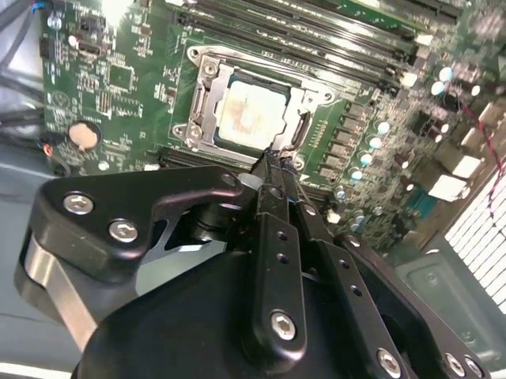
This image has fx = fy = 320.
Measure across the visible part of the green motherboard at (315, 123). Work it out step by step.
Real size ~ 30.3 cm
Edges: (47, 123), (469, 123)
Size in the image = 469 - 47 = 422 px
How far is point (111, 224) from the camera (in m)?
0.069
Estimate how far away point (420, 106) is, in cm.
21.9
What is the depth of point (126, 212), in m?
0.074
